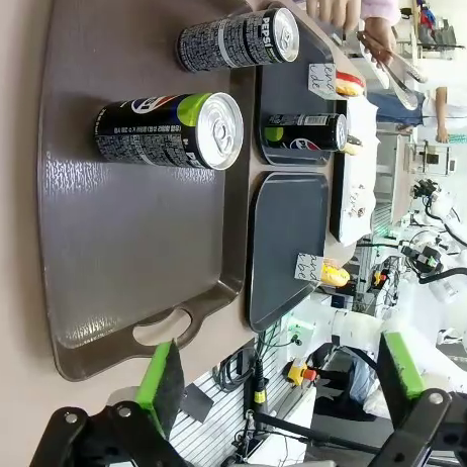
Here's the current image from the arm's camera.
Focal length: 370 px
the can at pixel (172, 132) width - 4.8 centimetres
